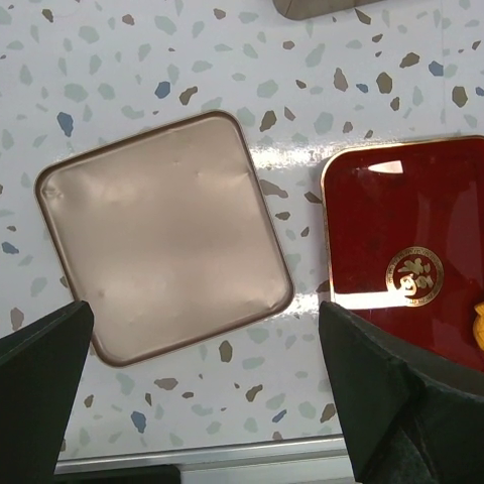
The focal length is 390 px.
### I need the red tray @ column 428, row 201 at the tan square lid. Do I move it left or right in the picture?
Left

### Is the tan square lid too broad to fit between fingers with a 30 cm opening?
No

